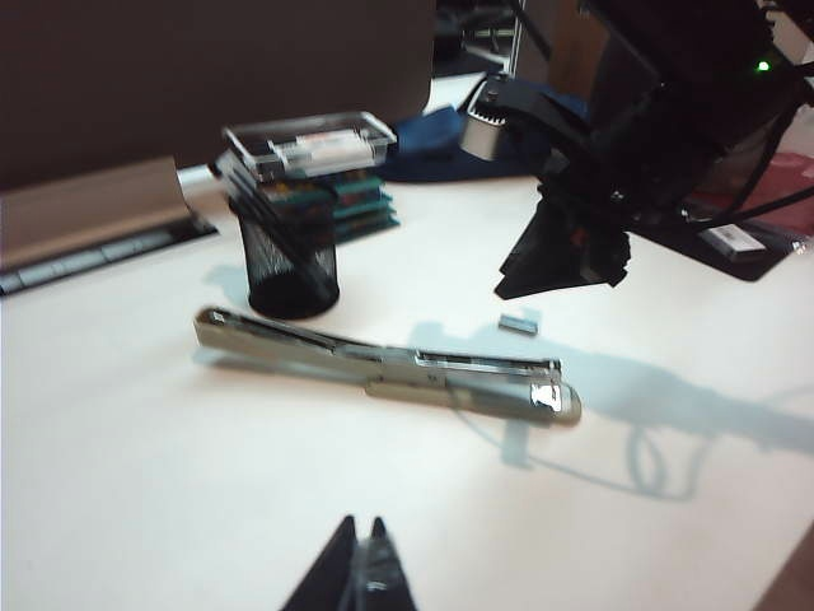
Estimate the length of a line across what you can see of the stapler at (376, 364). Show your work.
True size ≈ 29.8 cm
Opposite edges: (196, 337), (579, 396)
Size in the image = √((579 − 196)² + (396 − 337)²) = 388 px
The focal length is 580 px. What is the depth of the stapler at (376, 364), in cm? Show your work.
Depth = focal length × true size / size in the image = 580 × 29.8 / 388 = 44.5 cm
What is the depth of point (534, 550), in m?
0.341
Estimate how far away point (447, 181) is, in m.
0.766
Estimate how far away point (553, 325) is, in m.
0.521
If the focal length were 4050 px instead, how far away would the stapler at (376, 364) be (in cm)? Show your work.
Depth = focal length × true size / size in the image = 4050 × 29.8 / 388 = 311.1 cm
